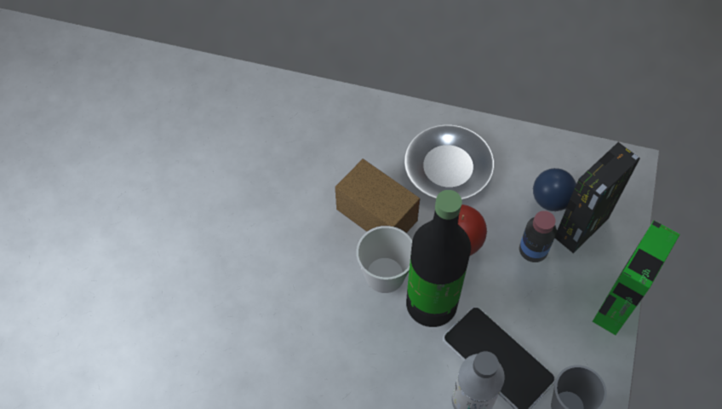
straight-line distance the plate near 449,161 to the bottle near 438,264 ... 0.34m
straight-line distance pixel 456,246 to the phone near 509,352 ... 0.24m
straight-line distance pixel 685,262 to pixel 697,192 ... 0.22m
